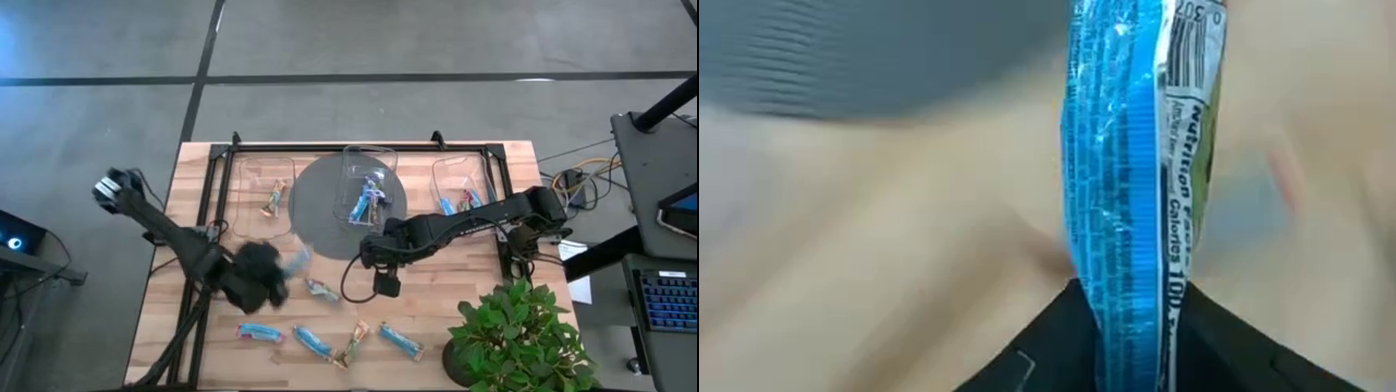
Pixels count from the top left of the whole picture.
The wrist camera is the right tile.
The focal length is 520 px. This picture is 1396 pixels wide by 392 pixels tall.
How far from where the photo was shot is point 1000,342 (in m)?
0.232

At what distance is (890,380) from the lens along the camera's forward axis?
0.219 meters

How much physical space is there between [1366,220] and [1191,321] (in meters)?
0.262

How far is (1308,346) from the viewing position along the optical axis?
0.258 m

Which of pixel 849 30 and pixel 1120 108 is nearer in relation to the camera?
pixel 1120 108

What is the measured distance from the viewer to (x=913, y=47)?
0.263 m

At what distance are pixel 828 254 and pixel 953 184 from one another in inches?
2.44

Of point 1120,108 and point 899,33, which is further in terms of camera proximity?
point 899,33

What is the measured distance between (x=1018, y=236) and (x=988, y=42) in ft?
0.339

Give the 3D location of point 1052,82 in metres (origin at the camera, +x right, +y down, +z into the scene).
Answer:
(0.003, -0.059, 0.273)

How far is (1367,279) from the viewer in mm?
276

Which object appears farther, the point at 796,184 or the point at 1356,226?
the point at 1356,226

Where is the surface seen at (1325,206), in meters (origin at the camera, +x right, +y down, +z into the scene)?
(0.159, 0.006, 0.284)

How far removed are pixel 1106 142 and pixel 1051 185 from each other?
0.577ft

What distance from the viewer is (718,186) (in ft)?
0.751

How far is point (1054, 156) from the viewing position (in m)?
0.262

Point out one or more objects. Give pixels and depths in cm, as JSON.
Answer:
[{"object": "blue-wrapped granola bar", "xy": [1129, 130], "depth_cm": 8.1}, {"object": "blue bar", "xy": [1126, 358], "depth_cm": 7.9}]

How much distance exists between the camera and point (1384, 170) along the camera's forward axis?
0.299 m
